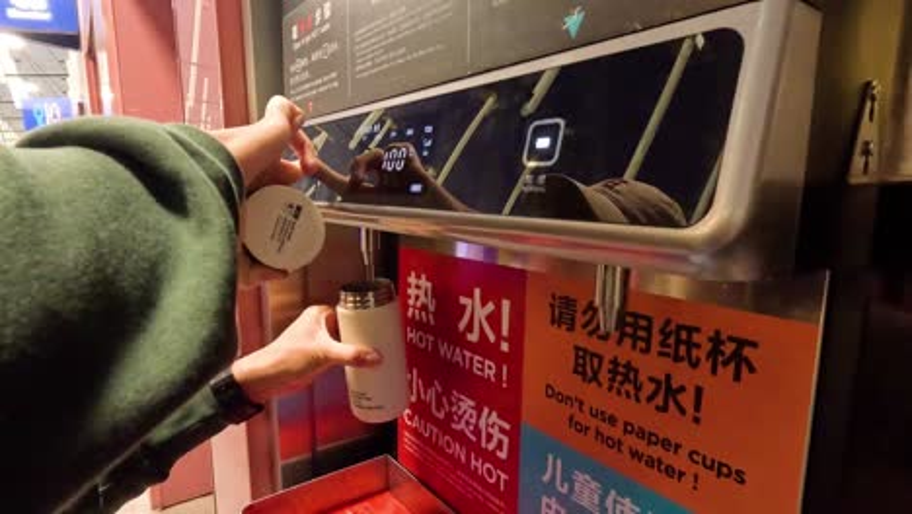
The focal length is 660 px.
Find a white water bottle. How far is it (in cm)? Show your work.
Pixel: (382, 337)
Opposite edges: (367, 281), (382, 421)
Span in pixels = √((382 - 367)² + (421 - 281)²) = 141 px
Actual span ≈ 13.9 cm
Depth = focal length × actual span / span in pixels = 660 × 13.9 / 141 = 65.1 cm
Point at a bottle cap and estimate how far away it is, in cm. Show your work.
Pixel: (283, 226)
Opposite edges: (254, 193), (310, 261)
Span in pixels = √((310 - 254)² + (261 - 193)²) = 88 px
Actual span ≈ 7.5 cm
Depth = focal length × actual span / span in pixels = 660 × 7.5 / 88 = 56.2 cm
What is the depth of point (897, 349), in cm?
41.1
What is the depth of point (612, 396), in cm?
57.5
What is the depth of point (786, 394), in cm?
45.8
